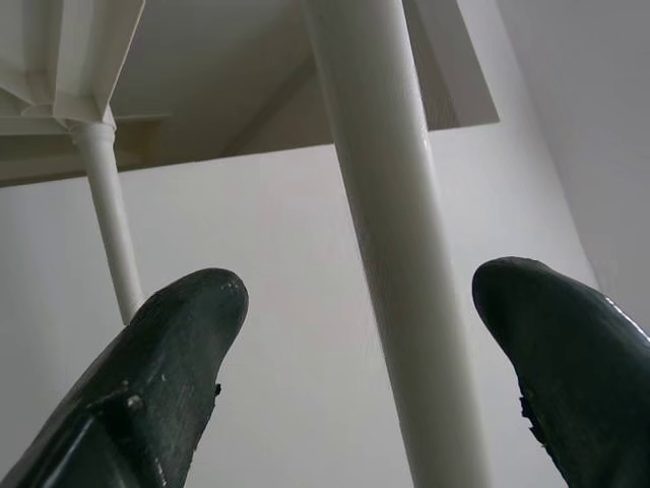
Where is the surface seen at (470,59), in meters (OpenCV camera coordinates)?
(0.345, -0.422, 0.969)

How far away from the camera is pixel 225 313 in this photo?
9.2 cm

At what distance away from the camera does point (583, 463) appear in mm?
64

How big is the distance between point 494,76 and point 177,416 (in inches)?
42.59

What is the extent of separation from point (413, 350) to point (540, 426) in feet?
0.087

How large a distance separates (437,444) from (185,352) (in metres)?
0.059

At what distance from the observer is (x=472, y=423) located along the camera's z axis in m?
0.094

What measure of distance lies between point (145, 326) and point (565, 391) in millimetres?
70

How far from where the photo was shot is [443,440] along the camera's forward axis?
3.56 inches

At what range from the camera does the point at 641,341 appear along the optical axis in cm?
6.2

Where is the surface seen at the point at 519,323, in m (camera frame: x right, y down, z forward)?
(0.040, 0.018, 0.085)

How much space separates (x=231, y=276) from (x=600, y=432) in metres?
0.074

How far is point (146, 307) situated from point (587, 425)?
0.074 meters

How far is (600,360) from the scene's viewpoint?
62 millimetres

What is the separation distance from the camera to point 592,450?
0.203 feet

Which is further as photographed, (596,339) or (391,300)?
(391,300)

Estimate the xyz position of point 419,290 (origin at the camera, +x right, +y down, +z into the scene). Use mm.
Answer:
(20, 11, 88)

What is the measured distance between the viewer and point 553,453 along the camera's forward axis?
72mm

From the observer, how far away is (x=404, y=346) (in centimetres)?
8.9

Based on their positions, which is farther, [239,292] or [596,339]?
[239,292]
